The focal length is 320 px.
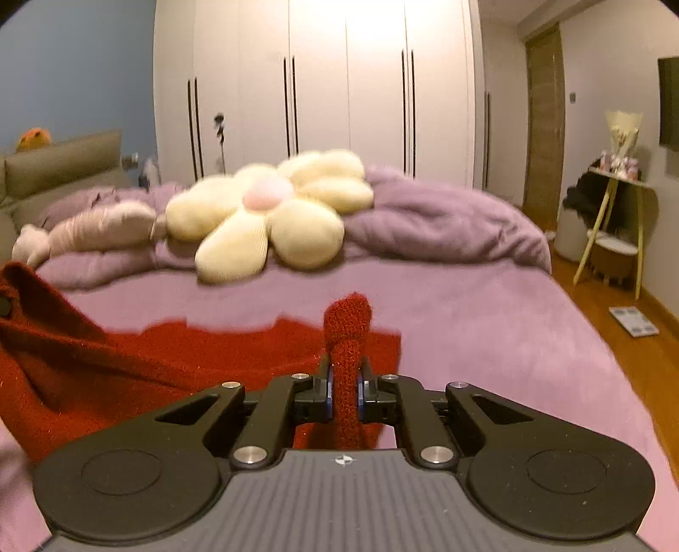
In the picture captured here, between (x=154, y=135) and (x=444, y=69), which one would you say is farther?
(x=154, y=135)

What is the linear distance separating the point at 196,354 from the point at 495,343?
402 mm

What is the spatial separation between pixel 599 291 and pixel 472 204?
4.918ft

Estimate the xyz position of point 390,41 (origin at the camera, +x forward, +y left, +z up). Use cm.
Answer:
(158.8, -30.0, 160.8)

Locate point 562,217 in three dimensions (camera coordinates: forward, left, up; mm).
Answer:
(1841, -1560, 507)

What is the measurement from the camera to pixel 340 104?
6.091ft

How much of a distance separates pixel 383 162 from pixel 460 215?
1.535 meters

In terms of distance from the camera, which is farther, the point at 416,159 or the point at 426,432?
the point at 416,159

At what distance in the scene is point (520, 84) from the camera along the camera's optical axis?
2675mm

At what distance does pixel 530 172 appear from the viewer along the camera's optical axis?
9.976 feet

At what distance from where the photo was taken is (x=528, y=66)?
2.498m

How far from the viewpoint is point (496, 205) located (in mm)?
659

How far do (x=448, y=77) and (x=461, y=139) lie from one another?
0.435 meters

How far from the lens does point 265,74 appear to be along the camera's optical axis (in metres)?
1.806

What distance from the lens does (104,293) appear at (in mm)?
622

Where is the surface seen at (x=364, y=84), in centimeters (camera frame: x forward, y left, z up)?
(176.7, -13.5, 133.7)

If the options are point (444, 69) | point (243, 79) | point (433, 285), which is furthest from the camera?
point (243, 79)

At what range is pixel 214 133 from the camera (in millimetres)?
2050

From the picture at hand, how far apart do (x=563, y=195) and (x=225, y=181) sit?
290.0cm

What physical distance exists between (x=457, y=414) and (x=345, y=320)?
3.35 inches

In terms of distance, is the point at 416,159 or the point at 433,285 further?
the point at 416,159

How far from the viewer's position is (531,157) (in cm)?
296.5

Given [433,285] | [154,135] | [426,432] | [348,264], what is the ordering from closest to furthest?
1. [426,432]
2. [433,285]
3. [348,264]
4. [154,135]
